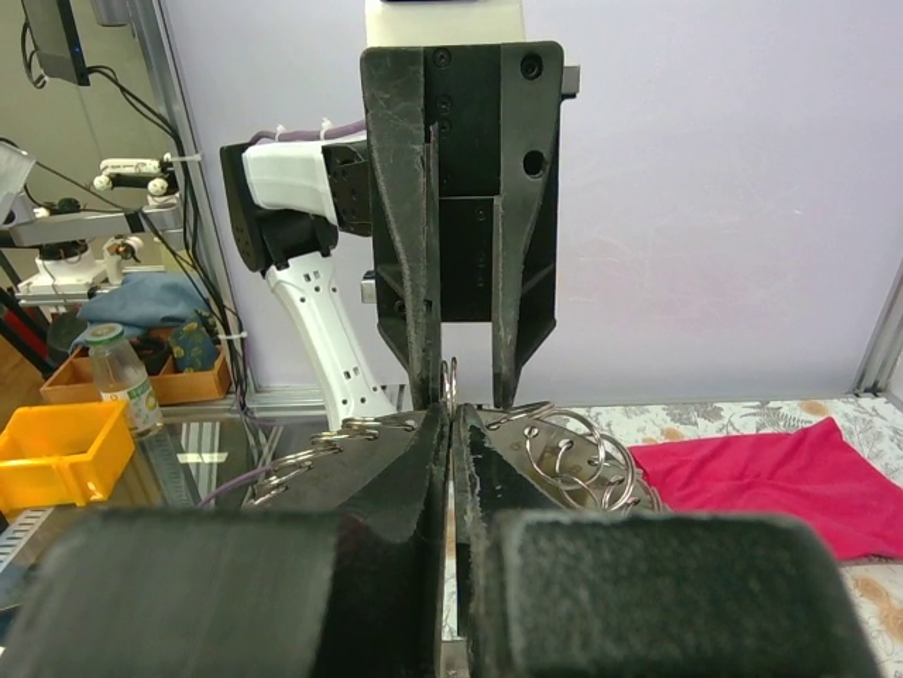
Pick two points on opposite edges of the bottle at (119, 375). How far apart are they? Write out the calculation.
Physical span ~ 17.0 cm
Opposite edges: (95, 326), (149, 434)
Span in the image = sqrt((149 - 95)**2 + (434 - 326)**2) = 121 px
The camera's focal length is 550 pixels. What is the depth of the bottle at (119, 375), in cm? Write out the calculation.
Depth = focal length * physical span / span in the image = 550 * 17.0 / 121 = 77.3 cm
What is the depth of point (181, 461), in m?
0.757
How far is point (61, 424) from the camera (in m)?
0.736
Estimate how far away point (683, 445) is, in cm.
73.0
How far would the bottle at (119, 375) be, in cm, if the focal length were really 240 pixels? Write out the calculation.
Depth = focal length * physical span / span in the image = 240 * 17.0 / 121 = 33.7 cm
